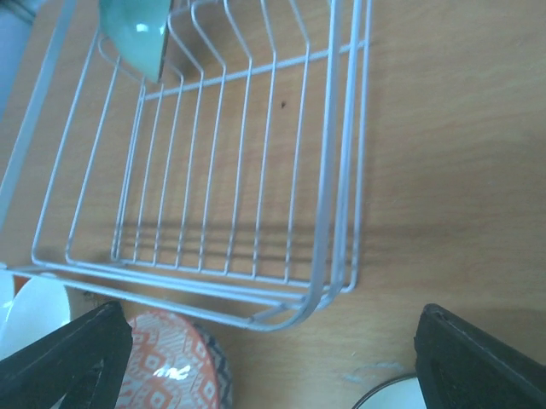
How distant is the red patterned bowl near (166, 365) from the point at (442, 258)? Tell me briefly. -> That's roughly 203 millimetres.
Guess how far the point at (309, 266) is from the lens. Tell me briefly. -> Maybe 254 millimetres.
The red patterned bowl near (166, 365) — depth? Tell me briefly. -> Around 240 millimetres.
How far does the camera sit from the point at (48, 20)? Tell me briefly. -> It's roughly 672 millimetres from the lens.
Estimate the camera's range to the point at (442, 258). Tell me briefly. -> The point at (442, 258) sits about 212 millimetres away.
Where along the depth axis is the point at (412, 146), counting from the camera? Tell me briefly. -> The depth is 240 millimetres.
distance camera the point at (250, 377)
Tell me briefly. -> The depth is 254 millimetres.
